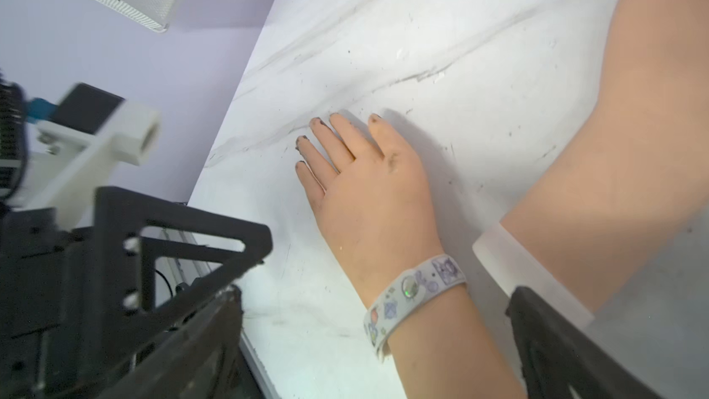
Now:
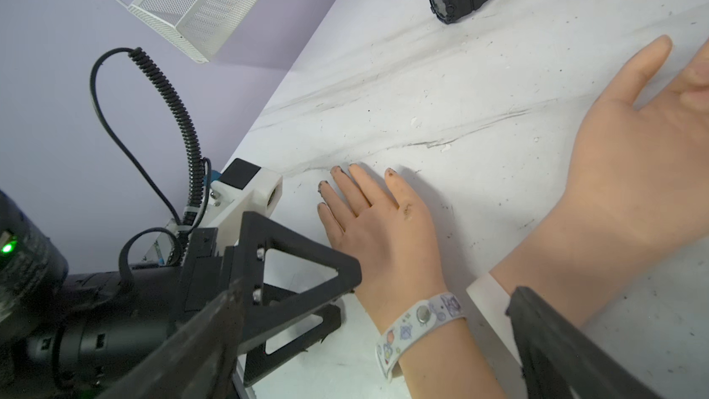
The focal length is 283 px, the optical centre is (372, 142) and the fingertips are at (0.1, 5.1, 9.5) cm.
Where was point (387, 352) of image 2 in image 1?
[373, 333]
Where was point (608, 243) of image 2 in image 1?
[672, 160]
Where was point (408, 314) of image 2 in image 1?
[391, 288]
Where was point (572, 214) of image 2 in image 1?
[610, 129]
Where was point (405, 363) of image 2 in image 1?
[392, 345]
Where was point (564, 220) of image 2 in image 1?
[599, 139]
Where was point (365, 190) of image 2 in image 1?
[347, 141]
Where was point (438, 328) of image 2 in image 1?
[429, 301]
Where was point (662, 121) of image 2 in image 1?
out of view
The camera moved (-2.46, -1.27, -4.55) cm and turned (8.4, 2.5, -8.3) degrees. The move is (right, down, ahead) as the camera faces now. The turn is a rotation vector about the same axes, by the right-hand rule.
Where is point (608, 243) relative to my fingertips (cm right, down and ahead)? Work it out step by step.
Same point in image 1: (672, 160)
Lens distortion: small
With the camera's turn undone = (672, 160) rotated by (-8.4, -2.5, 8.3) degrees = (647, 243)
Disparity in x = 647 - 608 = 39 px
Pixels from centre = 647 - 372 = 275 px
Depth = (focal length * move right - pixels from centre * move ahead) / disparity = (283 * (-2.46) - 275 * (-4.55)) / 39 = (-696.18 - (-1251.25)) / 39 = 555.07 / 39 = 14.2 cm
Right of the camera ≈ 11.9 cm
Down from the camera ≈ 4.7 cm
Offset = (right, down, depth) - fingertips = (11.9, 4.7, 14.2) - (0.1, 5.1, 9.5) = (11.8, -0.4, 4.7) cm
Between the fingers? no
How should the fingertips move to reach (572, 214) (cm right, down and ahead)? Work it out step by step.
Same point in image 1: (610, 129)
Lens distortion: small
With the camera's turn undone = (610, 129) rotated by (-8.4, -2.5, 8.3) degrees = (589, 203)
Disparity in x = 589 - 572 = 17 px
Pixels from centre = 589 - 372 = 217 px
Depth = (focal length * move right - pixels from centre * move ahead) / disparity = (283 * (-2.46) - 217 * (-4.55)) / 17 = (-696.18 - (-987.35)) / 17 = 291.17 / 17 = 17.1 cm
Right of the camera ≈ 12.1 cm
Down from the camera ≈ 4.0 cm
Offset = (right, down, depth) - fingertips = (12.1, 4.0, 17.1) - (0.1, 5.1, 9.5) = (12.0, -1.1, 7.6) cm
Between the fingers? no
